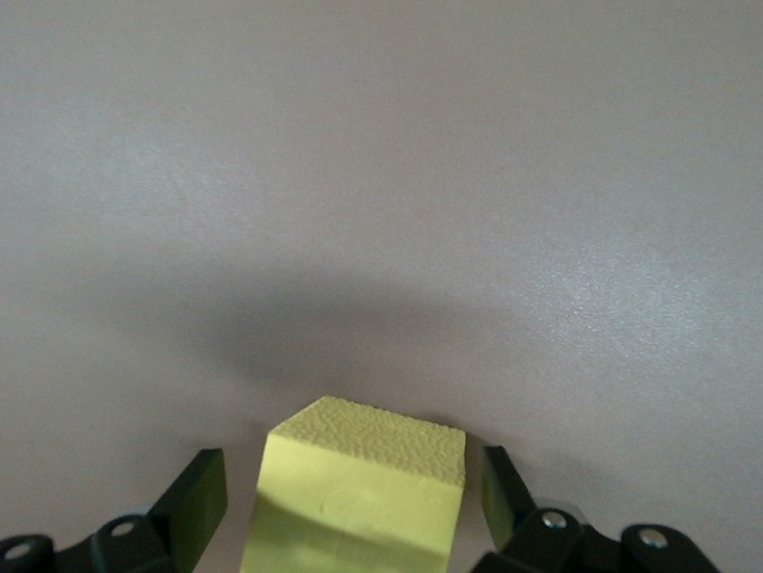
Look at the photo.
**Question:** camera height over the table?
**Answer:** The lens's height over the table is 18.6cm.

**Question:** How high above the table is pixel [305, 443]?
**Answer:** Relative to the table, the height of pixel [305, 443] is 5.9cm.

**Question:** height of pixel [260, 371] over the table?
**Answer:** Pixel [260, 371] is 0.0cm above the table.

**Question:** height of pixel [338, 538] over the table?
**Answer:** Measured up from the table, pixel [338, 538] is at 6.1cm.

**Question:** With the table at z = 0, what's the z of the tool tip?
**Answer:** The fingertips are 2.4cm off the table.

